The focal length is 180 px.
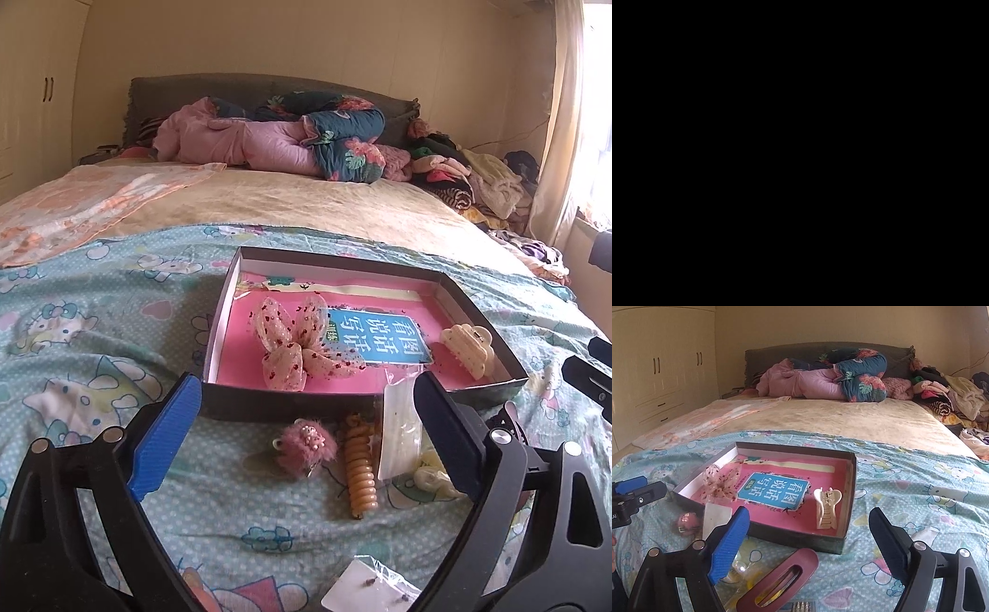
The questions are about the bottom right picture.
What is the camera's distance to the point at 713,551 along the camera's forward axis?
68 mm

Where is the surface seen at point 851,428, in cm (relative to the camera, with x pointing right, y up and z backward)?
(18.5, 11.2, -61.8)

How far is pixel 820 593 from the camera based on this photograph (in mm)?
146

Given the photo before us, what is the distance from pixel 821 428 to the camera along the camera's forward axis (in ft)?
2.008

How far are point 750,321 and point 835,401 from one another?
6.937ft

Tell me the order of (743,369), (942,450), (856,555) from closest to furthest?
(856,555) → (942,450) → (743,369)

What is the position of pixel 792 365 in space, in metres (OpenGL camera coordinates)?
(-0.104, 1.059, -1.791)

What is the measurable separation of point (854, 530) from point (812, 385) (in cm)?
116.4

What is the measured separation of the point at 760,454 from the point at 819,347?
6.294ft

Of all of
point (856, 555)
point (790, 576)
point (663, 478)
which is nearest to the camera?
point (790, 576)

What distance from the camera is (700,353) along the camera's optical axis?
2.065 m

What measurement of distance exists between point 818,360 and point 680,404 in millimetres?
1943

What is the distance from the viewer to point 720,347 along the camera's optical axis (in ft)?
7.499

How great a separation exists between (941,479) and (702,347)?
3.169 meters

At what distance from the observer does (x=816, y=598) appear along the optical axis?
0.466 ft

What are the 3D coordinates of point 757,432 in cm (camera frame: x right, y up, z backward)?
(-14.8, 9.0, -58.7)

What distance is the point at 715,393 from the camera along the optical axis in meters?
2.617

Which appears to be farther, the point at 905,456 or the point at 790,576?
the point at 905,456

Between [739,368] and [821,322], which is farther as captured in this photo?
[739,368]

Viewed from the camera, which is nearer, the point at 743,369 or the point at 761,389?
the point at 761,389

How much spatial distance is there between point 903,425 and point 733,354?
2.695 metres

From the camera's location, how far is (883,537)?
8.2cm

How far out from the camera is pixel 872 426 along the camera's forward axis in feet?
2.123
